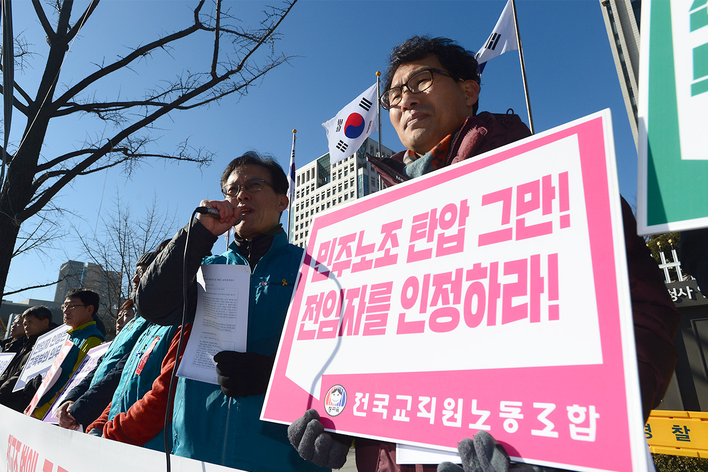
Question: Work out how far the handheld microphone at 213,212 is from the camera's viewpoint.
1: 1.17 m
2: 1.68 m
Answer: 1

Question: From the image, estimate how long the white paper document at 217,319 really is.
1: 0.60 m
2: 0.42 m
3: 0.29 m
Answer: 3

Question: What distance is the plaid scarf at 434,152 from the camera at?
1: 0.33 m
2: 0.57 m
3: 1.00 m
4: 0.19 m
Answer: 3

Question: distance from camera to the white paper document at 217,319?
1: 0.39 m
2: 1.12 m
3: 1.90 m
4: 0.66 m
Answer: 2

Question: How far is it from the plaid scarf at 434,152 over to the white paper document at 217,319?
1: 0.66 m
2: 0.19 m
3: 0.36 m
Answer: 1

